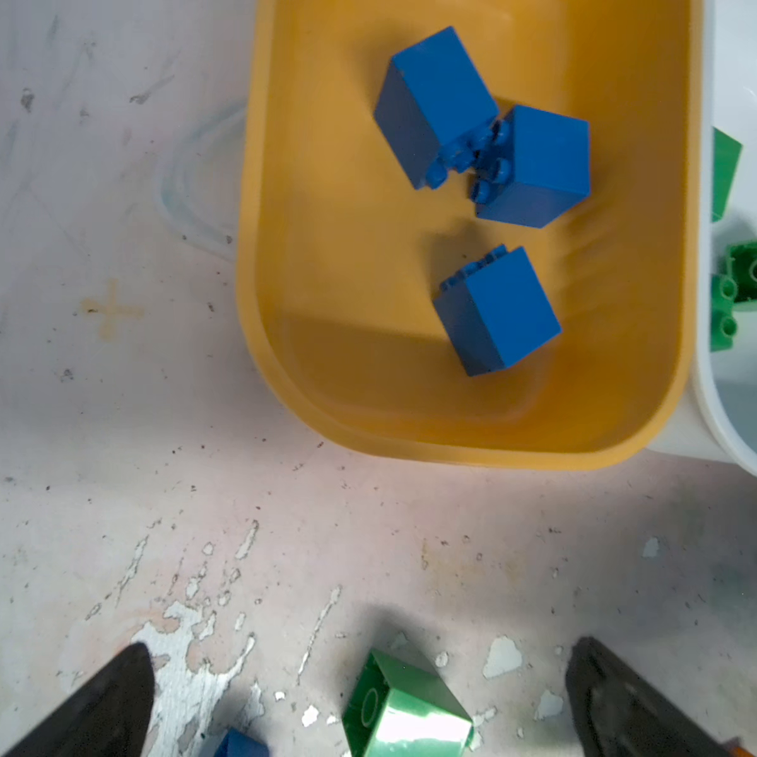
[request] Tallying items from right to left across the image, does the green block at x=405, y=718 get tallied before the blue brick at x=532, y=169?
[reply] No.
[request] To retreat from the blue brick at x=532, y=169, should a gripper at the image's centre head left or right in the picture?
[reply] Left.
